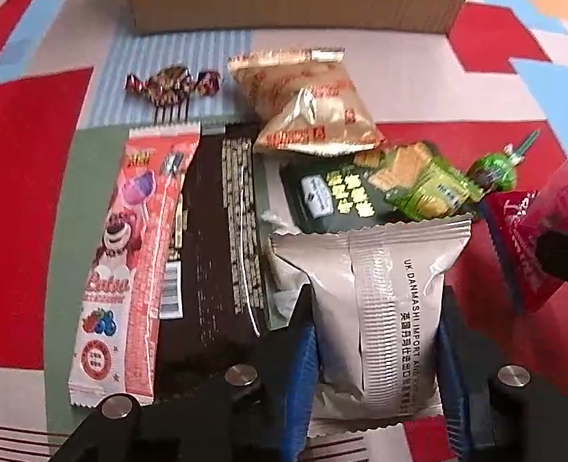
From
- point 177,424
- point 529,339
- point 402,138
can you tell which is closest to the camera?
point 177,424

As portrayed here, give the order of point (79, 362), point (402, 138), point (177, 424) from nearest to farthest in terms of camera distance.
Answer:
point (177, 424), point (79, 362), point (402, 138)

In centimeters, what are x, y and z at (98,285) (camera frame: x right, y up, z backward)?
(-7.5, -2.3, -15.6)

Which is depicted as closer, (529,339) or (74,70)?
(529,339)

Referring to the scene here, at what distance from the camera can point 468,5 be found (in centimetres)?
30.4

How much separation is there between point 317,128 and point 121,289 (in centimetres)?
11.0

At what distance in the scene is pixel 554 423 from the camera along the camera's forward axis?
0.058 meters

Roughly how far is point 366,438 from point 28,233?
0.183m

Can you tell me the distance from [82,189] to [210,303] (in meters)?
0.099

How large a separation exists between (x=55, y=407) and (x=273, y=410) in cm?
12.8

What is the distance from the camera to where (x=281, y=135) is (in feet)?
0.605

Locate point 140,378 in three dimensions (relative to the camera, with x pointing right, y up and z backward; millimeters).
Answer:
(-52, -52, -137)

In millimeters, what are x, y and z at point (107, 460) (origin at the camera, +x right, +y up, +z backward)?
(-33, -40, -62)

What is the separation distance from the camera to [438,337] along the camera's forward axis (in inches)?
3.84

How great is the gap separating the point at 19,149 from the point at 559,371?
1.016ft

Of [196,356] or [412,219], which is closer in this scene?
[196,356]

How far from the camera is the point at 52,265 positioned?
0.180 meters

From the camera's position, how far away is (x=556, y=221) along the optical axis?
140 mm

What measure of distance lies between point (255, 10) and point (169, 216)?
161mm

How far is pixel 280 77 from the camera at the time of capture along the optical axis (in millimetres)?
195

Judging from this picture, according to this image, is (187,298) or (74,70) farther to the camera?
(74,70)

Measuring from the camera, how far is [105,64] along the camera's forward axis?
24.7cm

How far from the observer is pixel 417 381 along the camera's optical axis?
10.0 cm
